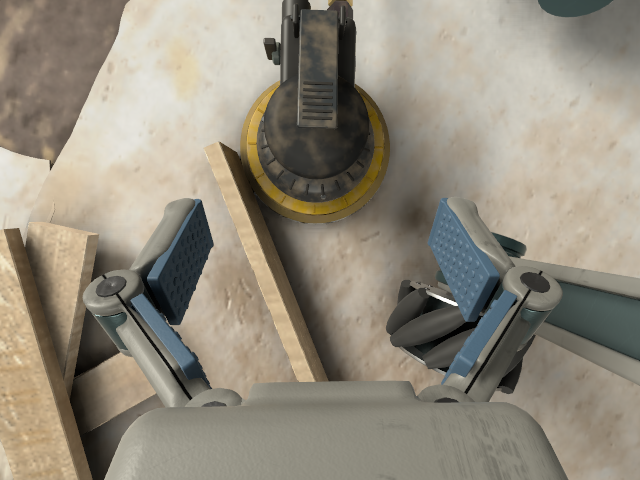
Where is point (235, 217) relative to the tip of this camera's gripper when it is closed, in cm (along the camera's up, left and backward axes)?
(1.1, 7.3, -13.4)

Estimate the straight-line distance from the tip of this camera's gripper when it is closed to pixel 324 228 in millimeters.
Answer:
187

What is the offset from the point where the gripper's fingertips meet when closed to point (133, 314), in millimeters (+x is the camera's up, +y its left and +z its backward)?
(-28, 50, 52)

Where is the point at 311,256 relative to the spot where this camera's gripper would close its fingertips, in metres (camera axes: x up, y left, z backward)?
(-0.025, 0.009, -0.188)

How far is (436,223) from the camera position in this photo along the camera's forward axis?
0.133 m

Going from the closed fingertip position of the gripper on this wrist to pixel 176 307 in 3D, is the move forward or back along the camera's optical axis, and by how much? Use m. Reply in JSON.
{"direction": "back", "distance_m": 0.031}

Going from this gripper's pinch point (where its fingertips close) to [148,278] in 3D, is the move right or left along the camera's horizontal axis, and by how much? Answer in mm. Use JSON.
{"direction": "left", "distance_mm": 52}

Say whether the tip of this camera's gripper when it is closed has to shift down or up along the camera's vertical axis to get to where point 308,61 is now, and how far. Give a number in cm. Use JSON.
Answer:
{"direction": "up", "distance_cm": 11.3}

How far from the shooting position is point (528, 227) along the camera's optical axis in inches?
12.93

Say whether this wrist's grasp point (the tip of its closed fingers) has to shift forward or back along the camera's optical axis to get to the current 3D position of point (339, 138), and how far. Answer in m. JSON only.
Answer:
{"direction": "forward", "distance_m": 0.093}

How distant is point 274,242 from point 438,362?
0.602 ft

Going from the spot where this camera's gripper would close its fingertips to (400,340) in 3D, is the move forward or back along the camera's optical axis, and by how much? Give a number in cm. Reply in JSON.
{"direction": "forward", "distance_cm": 11.9}

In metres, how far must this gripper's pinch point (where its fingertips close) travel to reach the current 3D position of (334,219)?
0.178

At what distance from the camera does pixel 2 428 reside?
0.904 feet

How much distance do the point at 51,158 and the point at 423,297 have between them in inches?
14.86

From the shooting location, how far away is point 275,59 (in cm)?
24.7

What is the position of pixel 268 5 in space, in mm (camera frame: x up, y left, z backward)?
(231, 51, -310)

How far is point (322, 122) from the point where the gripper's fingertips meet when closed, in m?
0.100

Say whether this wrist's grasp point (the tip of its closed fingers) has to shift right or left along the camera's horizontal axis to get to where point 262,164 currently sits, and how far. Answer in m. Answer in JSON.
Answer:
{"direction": "left", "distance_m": 0.053}

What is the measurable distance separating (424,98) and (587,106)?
169mm
